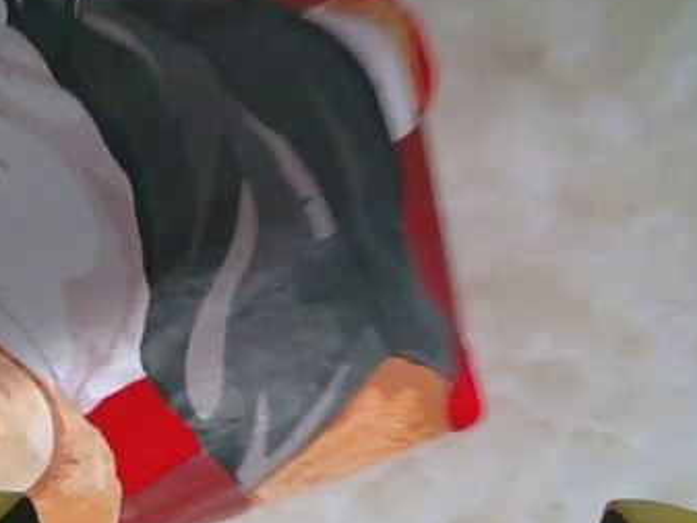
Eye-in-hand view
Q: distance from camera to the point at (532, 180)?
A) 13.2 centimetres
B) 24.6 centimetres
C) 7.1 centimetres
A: B) 24.6 centimetres
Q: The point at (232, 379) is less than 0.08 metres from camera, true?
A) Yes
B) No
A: B) No
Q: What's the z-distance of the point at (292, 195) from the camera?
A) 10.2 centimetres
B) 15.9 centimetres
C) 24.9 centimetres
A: B) 15.9 centimetres
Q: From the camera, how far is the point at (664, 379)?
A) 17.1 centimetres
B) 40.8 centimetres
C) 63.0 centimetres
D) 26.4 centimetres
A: D) 26.4 centimetres
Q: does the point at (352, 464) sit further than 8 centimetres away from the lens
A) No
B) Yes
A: B) Yes
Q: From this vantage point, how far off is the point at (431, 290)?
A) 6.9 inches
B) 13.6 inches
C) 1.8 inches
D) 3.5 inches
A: A) 6.9 inches
